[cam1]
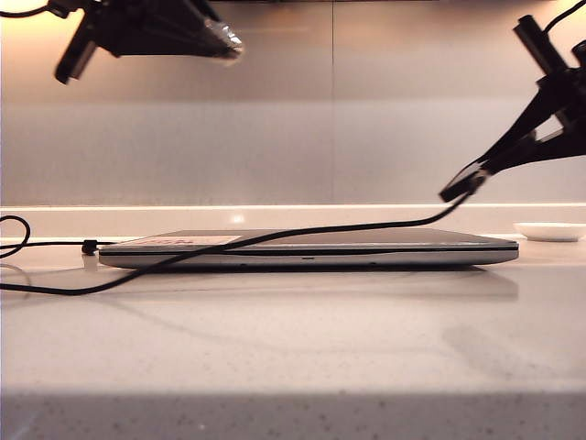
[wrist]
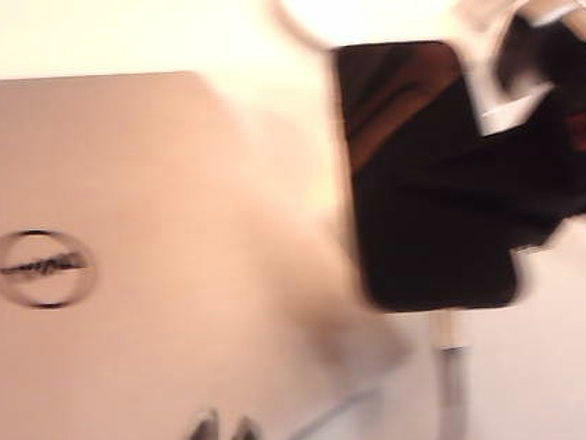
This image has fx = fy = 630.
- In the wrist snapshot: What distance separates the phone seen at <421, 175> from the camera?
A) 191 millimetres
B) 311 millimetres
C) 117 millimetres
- B
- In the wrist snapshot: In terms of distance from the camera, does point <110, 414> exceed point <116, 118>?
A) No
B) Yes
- A
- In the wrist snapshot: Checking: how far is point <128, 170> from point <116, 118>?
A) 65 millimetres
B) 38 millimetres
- B
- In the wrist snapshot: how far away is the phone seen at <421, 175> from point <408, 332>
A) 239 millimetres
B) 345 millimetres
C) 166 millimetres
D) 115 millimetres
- D
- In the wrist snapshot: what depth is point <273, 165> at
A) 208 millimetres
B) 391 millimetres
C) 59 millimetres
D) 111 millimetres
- B
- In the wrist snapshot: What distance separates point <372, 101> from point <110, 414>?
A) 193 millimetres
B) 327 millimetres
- A
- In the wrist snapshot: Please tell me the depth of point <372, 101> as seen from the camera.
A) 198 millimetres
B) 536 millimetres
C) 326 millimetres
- C
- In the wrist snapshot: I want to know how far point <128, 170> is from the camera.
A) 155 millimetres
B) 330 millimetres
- B
